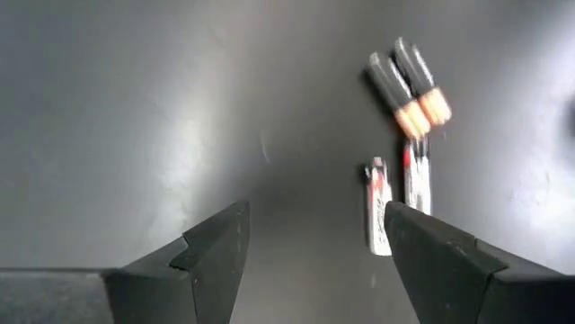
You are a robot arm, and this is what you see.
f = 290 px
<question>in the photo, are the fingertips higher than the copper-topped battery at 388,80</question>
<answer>No.</answer>
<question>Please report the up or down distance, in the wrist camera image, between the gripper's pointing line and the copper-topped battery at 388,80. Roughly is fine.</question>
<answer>4 cm up in the wrist view.</answer>
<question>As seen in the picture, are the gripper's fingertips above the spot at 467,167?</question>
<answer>No.</answer>
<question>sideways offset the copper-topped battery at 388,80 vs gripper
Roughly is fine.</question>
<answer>It comes to 5 cm right.</answer>
